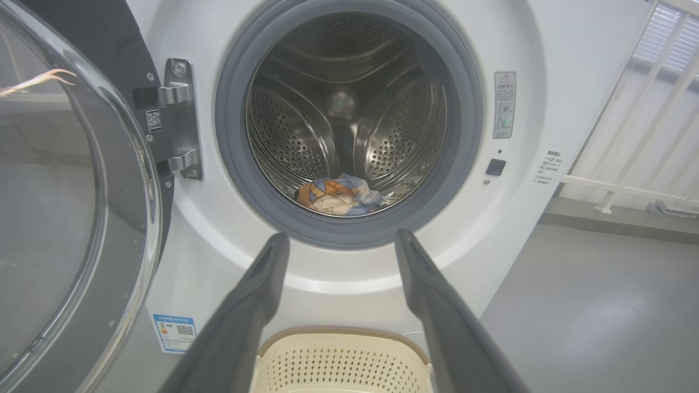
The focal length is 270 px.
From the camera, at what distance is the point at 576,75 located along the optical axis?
290mm

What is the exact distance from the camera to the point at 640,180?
1.337 meters

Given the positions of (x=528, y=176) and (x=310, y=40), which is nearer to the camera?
(x=528, y=176)

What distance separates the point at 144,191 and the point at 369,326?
0.413 metres

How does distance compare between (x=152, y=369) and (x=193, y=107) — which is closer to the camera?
(x=193, y=107)

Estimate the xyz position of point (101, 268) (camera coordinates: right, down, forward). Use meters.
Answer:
(-0.206, 0.047, 0.209)

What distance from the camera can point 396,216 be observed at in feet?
1.348

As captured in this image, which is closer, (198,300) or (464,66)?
(464,66)

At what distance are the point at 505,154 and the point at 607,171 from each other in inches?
57.88

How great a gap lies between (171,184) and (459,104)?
34.2 centimetres

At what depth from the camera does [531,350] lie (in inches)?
26.12

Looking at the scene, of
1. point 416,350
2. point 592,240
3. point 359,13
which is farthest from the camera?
point 592,240

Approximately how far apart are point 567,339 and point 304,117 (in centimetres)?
91.3

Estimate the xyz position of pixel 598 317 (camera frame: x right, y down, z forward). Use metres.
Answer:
(0.772, 0.335, 0.799)

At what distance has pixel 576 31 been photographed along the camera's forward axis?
0.879 feet

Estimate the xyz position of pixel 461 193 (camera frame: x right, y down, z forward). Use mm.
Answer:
(156, -24, 375)

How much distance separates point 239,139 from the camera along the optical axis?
0.316 metres

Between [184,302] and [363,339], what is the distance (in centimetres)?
30.4

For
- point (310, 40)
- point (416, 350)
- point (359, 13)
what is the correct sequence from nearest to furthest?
point (359, 13) → point (416, 350) → point (310, 40)

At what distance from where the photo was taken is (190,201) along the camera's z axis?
34.6 cm

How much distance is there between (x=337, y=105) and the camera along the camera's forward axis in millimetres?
631

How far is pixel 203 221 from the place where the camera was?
1.180 feet
